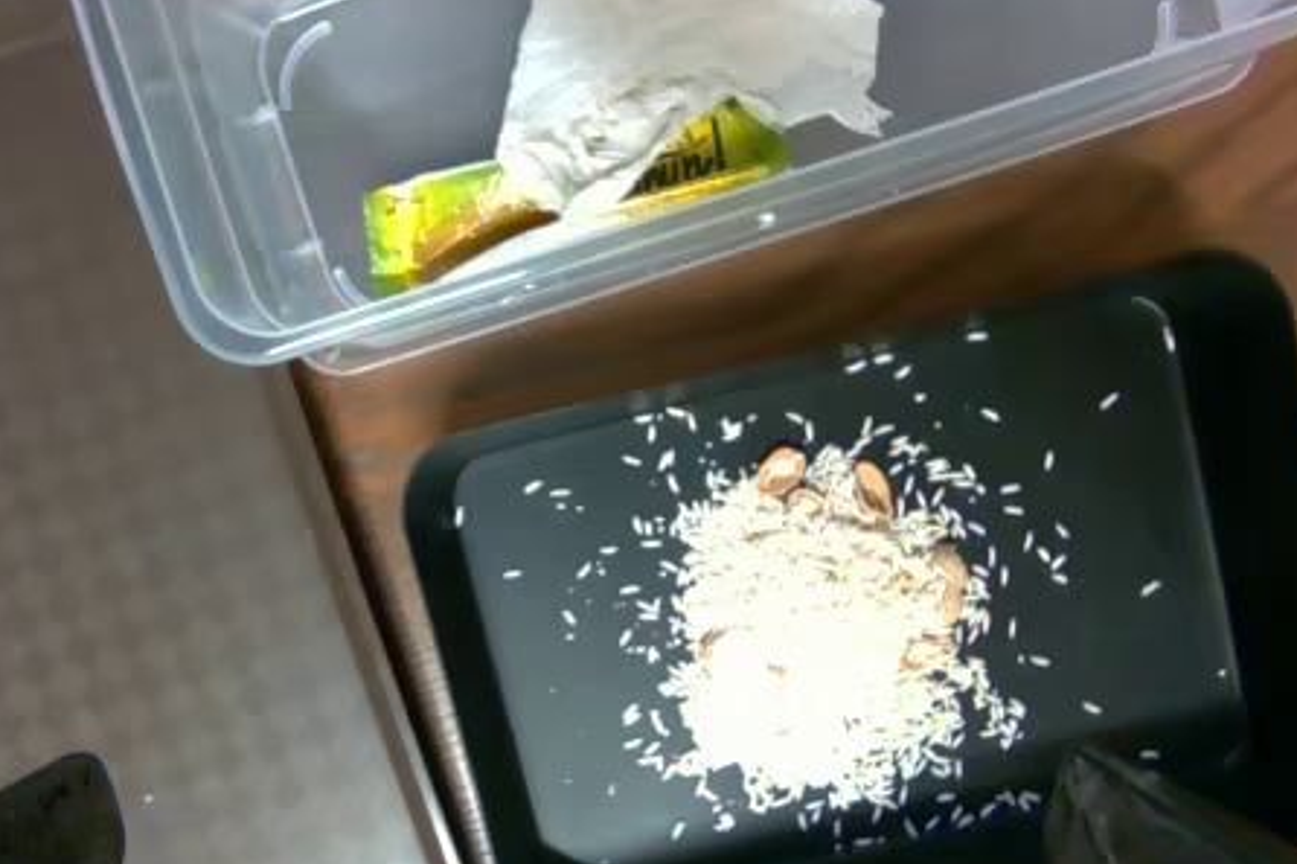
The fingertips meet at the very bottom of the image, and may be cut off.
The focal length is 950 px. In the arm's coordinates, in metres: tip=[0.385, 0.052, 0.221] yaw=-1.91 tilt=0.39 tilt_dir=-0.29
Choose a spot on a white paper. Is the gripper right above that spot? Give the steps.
White paper: pixel (652, 45)
Spot straight below the gripper: (580, 566)
Gap right in the picture ≈ 0.019 m
Gap up in the picture ≈ 0.162 m
Picture right, in the arm's axes = (cos(yaw), sin(yaw)) = (cos(-1.91), sin(-1.91)) = (-0.333, -0.943)
Picture up, in the arm's axes = (-sin(yaw), cos(yaw)) = (0.943, -0.333)
Move = gap right × picture right + gap up × picture up = 0.019 × (-0.333, -0.943) + 0.162 × (0.943, -0.333) = (0.146, -0.072) m
Goal = tip + move = (0.385, 0.052) + (0.146, -0.072) = (0.531, -0.020) m
Length of the move = √(0.146² + (-0.072)²) = 0.163 m
Lined up (within 0.02 m)? 0.163 ≥ 0.02, so no
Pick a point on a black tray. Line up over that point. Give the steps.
Black tray: pixel (1208, 664)
Spot straight below the gripper: (580, 566)
Gap right in the picture ≈ 0.218 m
Gap up in the picture ≈ -0.032 m
Picture right, in the arm's axes = (cos(yaw), sin(yaw)) = (cos(-1.91), sin(-1.91)) = (-0.333, -0.943)
Picture up, in the arm's axes = (-sin(yaw), cos(yaw)) = (0.943, -0.333)
Move = gap right × picture right + gap up × picture up = 0.218 × (-0.333, -0.943) + (-0.032) × (0.943, -0.333) = (-0.103, -0.195) m
Goal = tip + move = (0.385, 0.052) + (-0.103, -0.195) = (0.282, -0.143) m
Length of the move = √((-0.103)² + (-0.195)²) = 0.221 m
Lined up before moving (within 0.02 m)? 0.221 ≥ 0.02, so no
